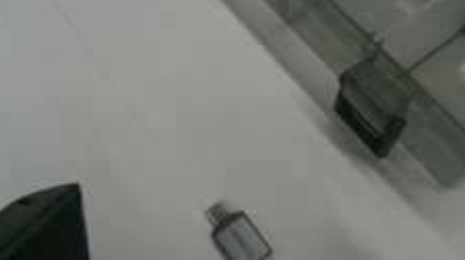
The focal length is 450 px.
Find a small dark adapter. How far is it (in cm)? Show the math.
Position in the image: (242, 246)
Edge pixels: (218, 247), (250, 223)
Size in the image = sqrt((250 - 218)^2 + (247 - 223)^2) = 40 px
True size ≈ 1.4 cm
Depth = focal length * true size / size in the image = 450 * 1.4 / 40 = 15.8 cm
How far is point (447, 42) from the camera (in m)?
0.180
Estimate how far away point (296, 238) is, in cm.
16.4
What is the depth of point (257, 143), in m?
0.177
